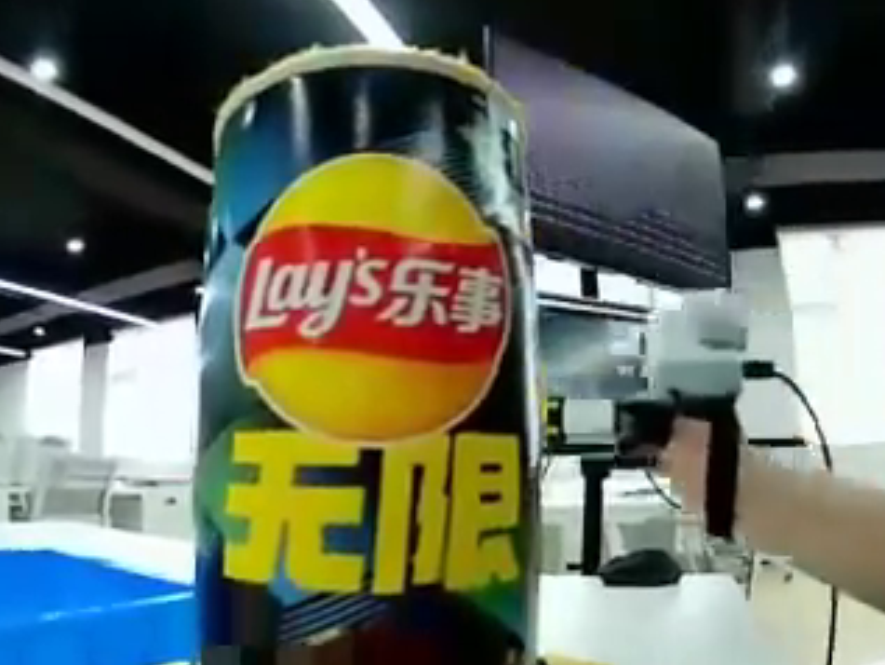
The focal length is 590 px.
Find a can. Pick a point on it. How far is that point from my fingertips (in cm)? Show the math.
Where the fingertips would meet: at (352, 614), depth ≈ 12.4 cm
Can: at (367, 328), depth ≈ 7.7 cm
Ahead = object depth - fingertip depth = 7.7 - 12.4 = -4.7 cm
Right of the fingertips ≈ 0.3 cm
Down from the fingertips ≈ -5.8 cm
Straight-line distance = sqrt(ahead^2 + right^2 + down^2) = sqrt((-4.7)^2 + 0.3^2 + (-5.8)^2) = 7.5 cm
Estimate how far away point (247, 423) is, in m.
0.080
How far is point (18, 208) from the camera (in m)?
3.867
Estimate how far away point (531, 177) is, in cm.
81.0
